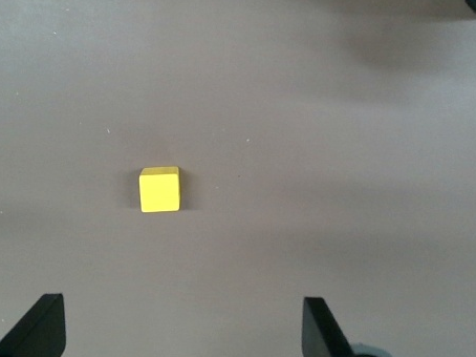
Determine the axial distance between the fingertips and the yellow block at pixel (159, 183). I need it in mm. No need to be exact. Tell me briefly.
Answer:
357 millimeters more.
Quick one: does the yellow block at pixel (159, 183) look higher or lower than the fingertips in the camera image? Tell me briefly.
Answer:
In the camera image, the yellow block at pixel (159, 183) appears higher than the fingertips.
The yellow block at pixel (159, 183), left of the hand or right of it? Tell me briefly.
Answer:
Left, that's it.
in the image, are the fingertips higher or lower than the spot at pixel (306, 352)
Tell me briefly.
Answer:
The fingertips are higher in the image.
